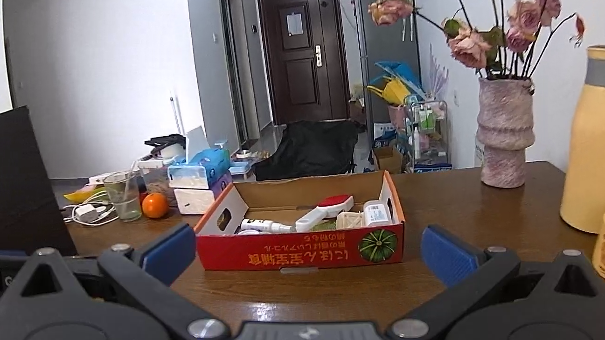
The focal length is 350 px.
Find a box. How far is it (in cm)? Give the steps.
Location: (387, 158)
Edges: (374, 159), (402, 159)
Size in pixels = 402 − 374 = 28 px
True size ≈ 21.3 cm
Distance from the camera = focal length × true size / size in pixels = 350 × 21.3 / 28 = 266.2 cm
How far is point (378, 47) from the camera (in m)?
3.142
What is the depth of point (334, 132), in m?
2.012
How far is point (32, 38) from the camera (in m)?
3.017
